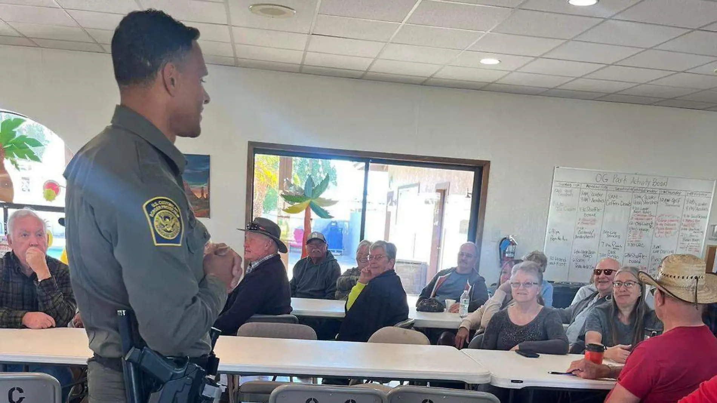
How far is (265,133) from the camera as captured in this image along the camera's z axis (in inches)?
189

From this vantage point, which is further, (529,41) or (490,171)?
(490,171)

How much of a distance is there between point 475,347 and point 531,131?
3184mm

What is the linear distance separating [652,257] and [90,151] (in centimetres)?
608

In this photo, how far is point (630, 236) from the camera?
17.3ft

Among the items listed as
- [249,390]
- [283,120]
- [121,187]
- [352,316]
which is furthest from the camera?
[283,120]

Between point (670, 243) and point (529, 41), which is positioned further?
point (670, 243)

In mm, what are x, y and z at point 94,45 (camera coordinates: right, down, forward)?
(-2548, -1504, 4242)

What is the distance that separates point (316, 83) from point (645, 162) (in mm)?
4037

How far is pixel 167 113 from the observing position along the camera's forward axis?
40.3 inches

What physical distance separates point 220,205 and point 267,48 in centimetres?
177

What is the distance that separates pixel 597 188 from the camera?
5250 millimetres

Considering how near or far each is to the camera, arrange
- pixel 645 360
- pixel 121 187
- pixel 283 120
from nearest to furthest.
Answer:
pixel 121 187, pixel 645 360, pixel 283 120

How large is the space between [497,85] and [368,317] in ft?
10.3

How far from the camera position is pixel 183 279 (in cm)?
93

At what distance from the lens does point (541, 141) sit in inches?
205

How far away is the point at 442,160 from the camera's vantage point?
16.7 ft

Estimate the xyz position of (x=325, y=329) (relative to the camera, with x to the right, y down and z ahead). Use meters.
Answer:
(-0.28, 1.07, 3.69)

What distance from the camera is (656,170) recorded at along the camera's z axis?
5.32 meters

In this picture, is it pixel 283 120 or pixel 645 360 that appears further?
pixel 283 120

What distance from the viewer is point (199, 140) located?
4691 millimetres

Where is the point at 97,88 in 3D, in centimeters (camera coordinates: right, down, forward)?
(-269, -116, 453)

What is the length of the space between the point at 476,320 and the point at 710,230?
396 cm
